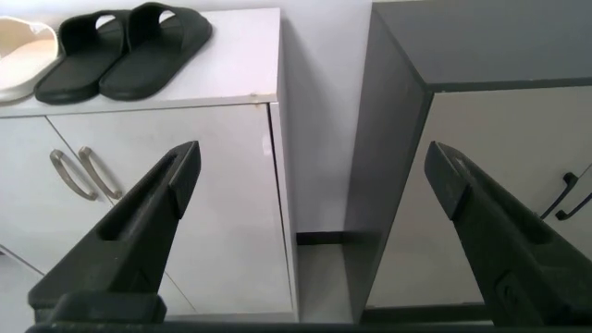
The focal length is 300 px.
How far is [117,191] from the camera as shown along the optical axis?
49.0cm

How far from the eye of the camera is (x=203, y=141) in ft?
1.368

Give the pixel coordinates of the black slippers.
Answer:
[121,51]

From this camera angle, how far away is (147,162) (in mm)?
450

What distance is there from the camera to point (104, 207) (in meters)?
0.530
